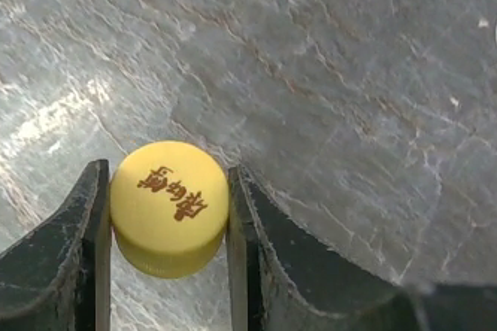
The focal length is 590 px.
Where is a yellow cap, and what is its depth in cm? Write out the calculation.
Position in the image: (169, 185)
Edges: (169, 142), (169, 278)
Apparent size = 278 - 142 = 136 px
Actual size ~ 3.1 cm
Depth = focal length * actual size / apparent size = 590 * 3.1 / 136 = 13.4 cm
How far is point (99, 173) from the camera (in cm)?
13.8
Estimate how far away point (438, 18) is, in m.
0.181
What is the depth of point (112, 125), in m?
0.196
